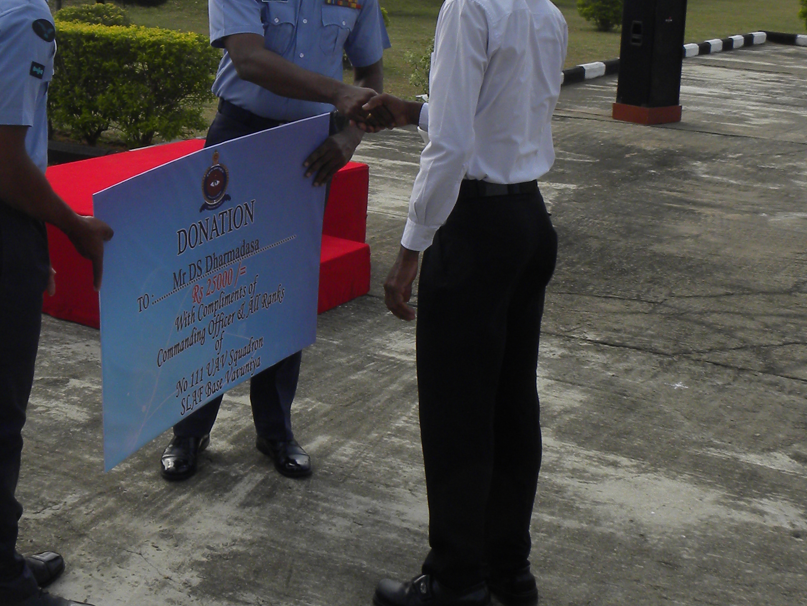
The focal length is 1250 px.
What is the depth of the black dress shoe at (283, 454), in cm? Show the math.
Edge pixels: (261, 435), (300, 478)
Actual span across the line of sight ~ 17.2 cm
Span in pixels = sqrt((300 - 261)**2 + (478 - 435)**2) = 58 px
Depth = focal length * actual span / span in pixels = 1250 * 17.2 / 58 = 370.7 cm
